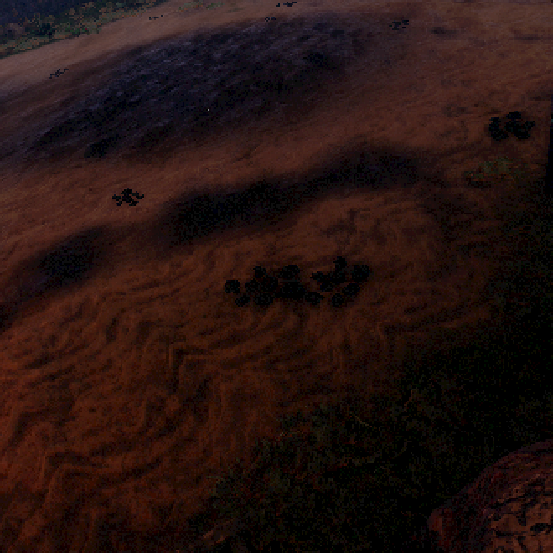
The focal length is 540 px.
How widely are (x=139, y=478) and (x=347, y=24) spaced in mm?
12293

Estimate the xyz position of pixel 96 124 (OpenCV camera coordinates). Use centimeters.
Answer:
(-395, -332, 1101)

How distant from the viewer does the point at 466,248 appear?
5.96 meters

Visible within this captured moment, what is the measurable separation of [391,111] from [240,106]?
3041 millimetres

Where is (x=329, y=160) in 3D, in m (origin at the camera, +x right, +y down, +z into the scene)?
(0.77, -1.76, 7.96)

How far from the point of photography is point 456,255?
19.3 ft

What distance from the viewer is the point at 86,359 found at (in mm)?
5393

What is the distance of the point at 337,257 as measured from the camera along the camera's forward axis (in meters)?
6.05

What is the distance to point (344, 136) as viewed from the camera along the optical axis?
334 inches

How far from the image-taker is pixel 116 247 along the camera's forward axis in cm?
696

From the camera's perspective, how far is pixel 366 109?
9106mm

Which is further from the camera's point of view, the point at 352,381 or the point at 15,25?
the point at 15,25

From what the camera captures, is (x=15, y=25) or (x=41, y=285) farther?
(x=15, y=25)

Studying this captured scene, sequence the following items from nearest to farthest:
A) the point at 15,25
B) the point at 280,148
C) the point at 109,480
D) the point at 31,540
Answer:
the point at 31,540, the point at 109,480, the point at 280,148, the point at 15,25

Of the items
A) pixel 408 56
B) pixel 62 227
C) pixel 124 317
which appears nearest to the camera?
pixel 124 317

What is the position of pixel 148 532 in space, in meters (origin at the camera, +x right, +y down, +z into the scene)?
(-0.97, 1.83, 4.21)

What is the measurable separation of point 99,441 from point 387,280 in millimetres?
3146

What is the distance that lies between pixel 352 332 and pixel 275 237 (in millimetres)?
1789

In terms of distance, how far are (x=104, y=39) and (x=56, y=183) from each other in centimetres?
1124

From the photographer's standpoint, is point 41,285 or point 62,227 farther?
point 62,227

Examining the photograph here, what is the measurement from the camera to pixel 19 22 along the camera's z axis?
21.9 metres

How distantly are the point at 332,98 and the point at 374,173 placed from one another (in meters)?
3.03

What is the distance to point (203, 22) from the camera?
1660 centimetres
